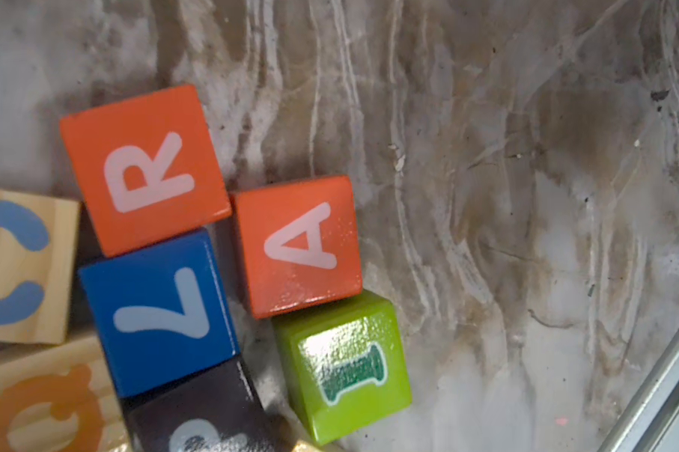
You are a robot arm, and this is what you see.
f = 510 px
hey, quick one: which side does the blue block at pixel (157, 292) need to scoot toward to be centred horizontally in the picture?
A. left B. right
Answer:
B
Hey, can you tell me if the blue block at pixel (157, 292) is wider than 0.044 m?
A. No B. Yes
Answer:
A
Is the blue block at pixel (157, 292) down or up from the dark block at pixel (202, 432) as it appears in the image?
A. down B. up
Answer:
B
which way should the dark block at pixel (202, 432) move sideways to be horizontally centered in the image? select one please.
A. right B. left
Answer:
A
